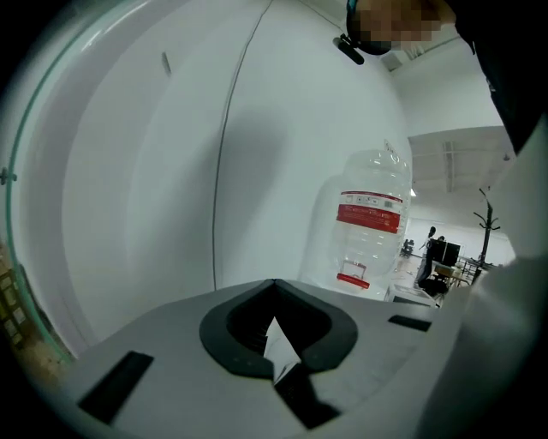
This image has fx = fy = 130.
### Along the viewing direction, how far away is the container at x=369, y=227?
320 millimeters

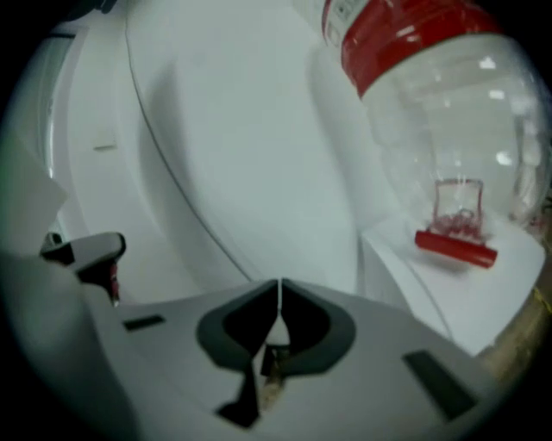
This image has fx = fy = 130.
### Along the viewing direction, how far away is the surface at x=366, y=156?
218 millimeters

